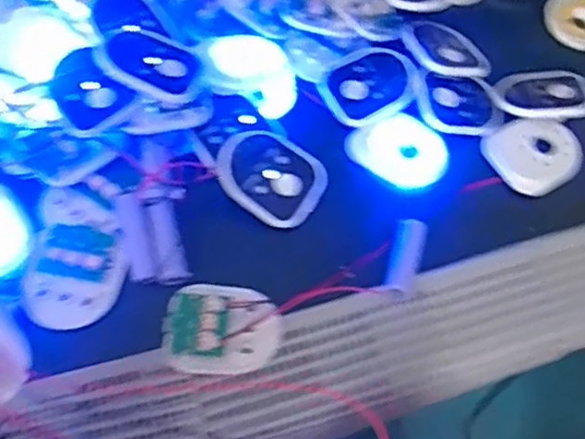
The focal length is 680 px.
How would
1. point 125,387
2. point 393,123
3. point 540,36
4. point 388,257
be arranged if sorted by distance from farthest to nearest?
point 540,36
point 393,123
point 388,257
point 125,387

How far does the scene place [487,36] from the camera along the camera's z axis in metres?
0.476

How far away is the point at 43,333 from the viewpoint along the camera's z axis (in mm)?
356

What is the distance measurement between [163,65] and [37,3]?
9.0 centimetres

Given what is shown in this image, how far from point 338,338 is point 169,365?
90mm

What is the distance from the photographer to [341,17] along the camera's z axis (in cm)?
45.0

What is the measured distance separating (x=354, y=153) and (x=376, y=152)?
0.014 meters

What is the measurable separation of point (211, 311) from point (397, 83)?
18.8 cm

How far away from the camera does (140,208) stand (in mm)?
388

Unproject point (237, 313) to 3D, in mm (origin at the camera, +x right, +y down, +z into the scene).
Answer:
(-29, 50, 359)

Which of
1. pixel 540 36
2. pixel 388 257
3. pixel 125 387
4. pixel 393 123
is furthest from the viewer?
pixel 540 36

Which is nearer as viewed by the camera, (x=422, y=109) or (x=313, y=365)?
(x=313, y=365)

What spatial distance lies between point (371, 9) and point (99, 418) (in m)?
0.305

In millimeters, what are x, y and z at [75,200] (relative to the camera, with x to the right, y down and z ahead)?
(-123, -10, 390)

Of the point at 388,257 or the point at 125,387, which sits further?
the point at 388,257

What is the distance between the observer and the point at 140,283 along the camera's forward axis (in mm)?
370

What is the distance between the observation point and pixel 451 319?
0.371 m

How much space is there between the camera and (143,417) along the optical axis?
0.339 m

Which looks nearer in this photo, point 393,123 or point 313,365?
point 313,365

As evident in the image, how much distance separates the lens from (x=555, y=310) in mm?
377

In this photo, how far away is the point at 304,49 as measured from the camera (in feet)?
1.498

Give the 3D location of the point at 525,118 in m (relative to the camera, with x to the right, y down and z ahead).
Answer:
(0.150, -0.065, 0.434)

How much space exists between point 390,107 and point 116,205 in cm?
17.6
